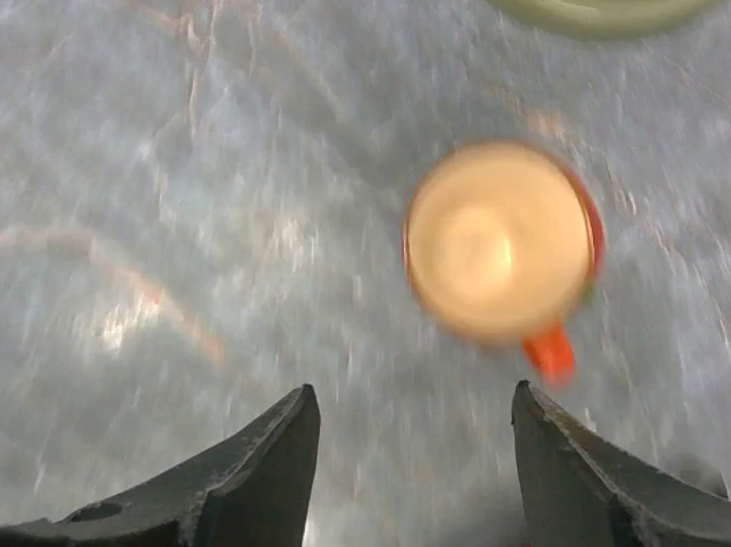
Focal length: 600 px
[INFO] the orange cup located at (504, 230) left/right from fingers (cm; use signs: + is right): +2.8
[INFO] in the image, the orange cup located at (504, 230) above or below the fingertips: above
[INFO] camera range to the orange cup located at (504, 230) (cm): 19.5
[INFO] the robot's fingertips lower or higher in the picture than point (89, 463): higher
